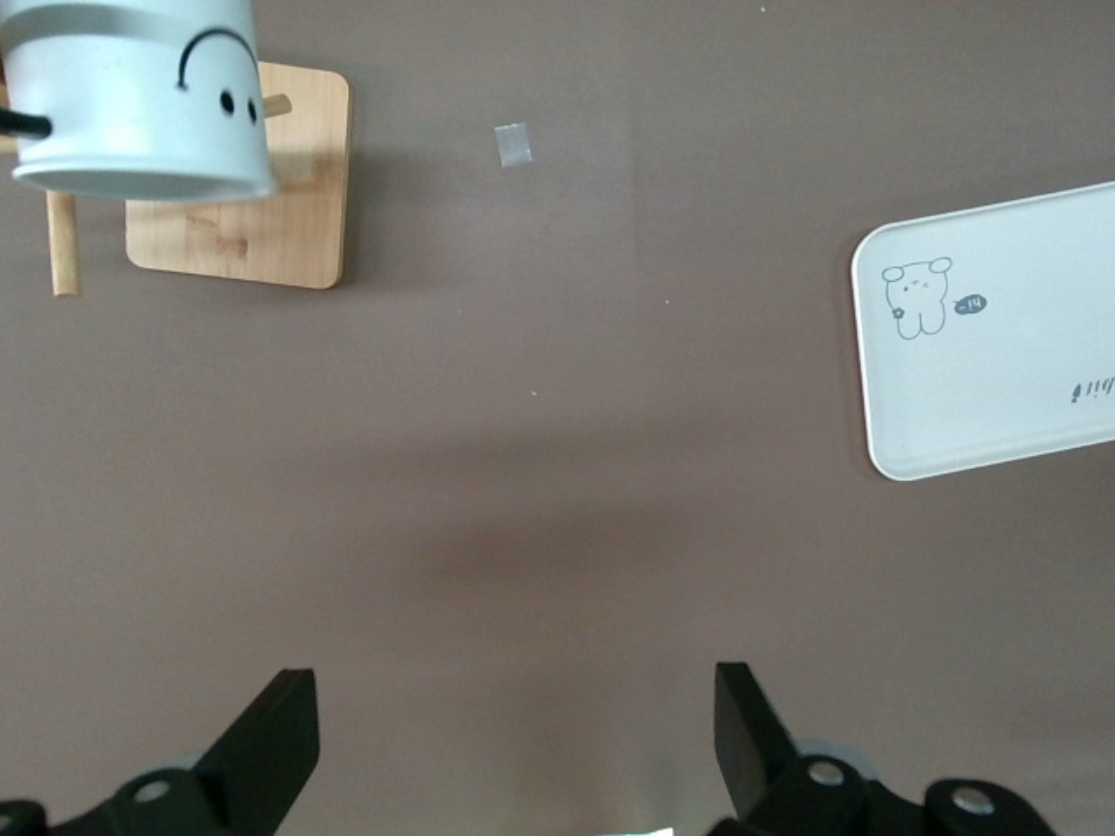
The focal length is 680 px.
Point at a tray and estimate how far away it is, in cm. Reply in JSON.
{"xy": [985, 305], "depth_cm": 56.5}
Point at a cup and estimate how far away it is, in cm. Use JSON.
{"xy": [136, 100], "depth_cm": 24.9}
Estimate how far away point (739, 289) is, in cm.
55.2
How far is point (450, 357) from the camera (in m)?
0.549
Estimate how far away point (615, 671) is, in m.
0.613
